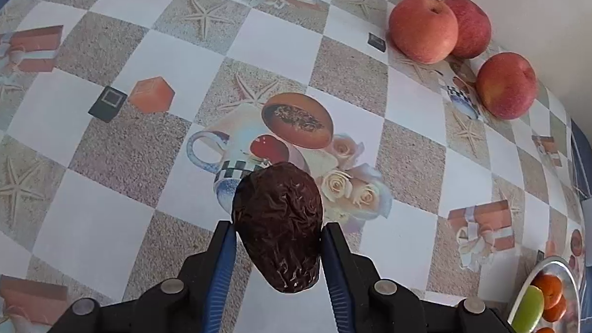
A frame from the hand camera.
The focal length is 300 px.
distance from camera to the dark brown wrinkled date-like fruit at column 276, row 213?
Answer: About 4 inches.
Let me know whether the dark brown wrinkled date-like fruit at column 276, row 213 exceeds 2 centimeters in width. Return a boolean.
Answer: True
